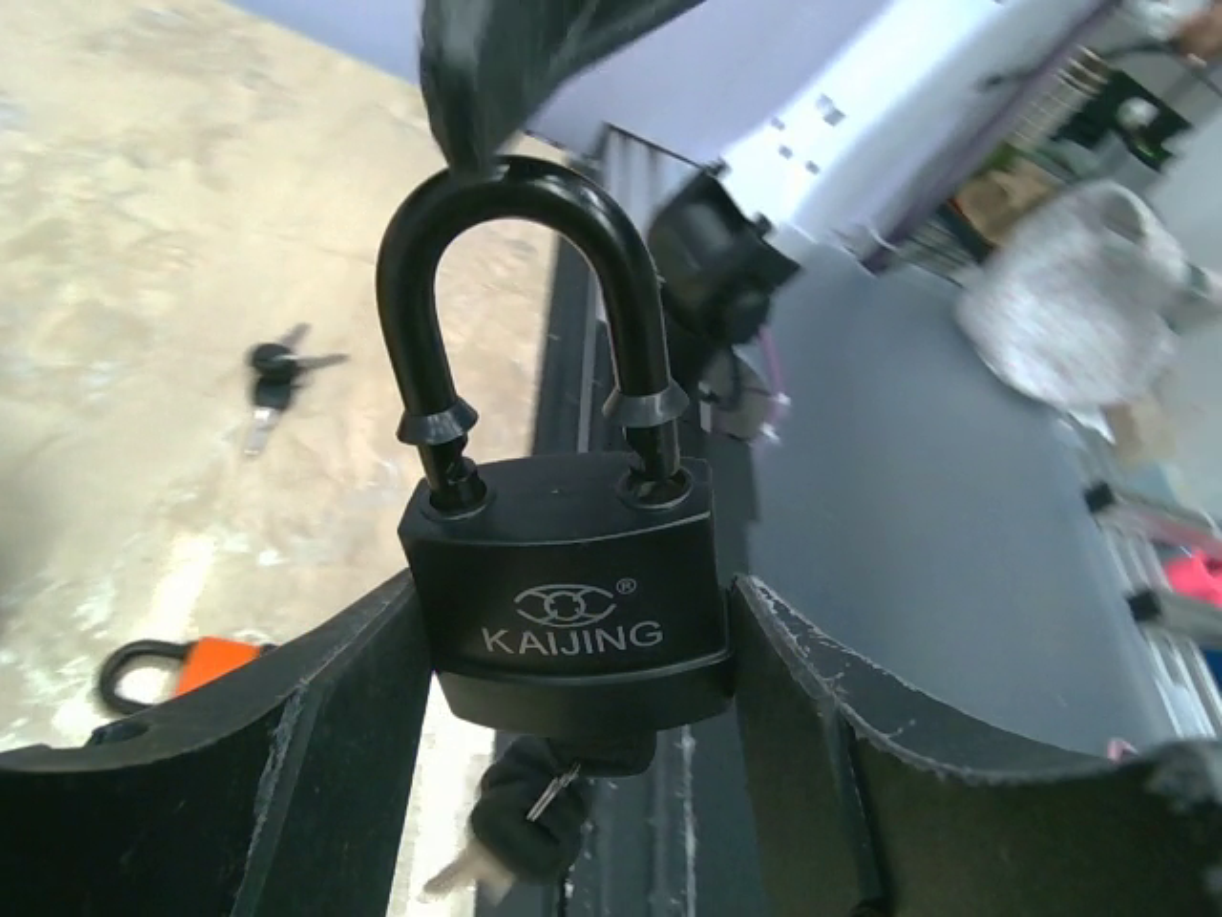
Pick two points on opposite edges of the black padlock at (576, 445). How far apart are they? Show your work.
Real span ≈ 4.2 cm
Edge pixels: (422, 464), (676, 434)
Apparent span = sqrt((676 - 422)^2 + (464 - 434)^2) = 256 px
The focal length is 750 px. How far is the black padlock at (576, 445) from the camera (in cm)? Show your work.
Distance from the camera = focal length * real span / apparent span = 750 * 4.2 / 256 = 12.3 cm
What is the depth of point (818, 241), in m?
0.430
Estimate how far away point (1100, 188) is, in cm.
65.6
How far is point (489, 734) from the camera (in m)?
0.360
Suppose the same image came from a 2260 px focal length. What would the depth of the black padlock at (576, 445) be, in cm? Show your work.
Distance from the camera = focal length * real span / apparent span = 2260 * 4.2 / 256 = 37.1 cm
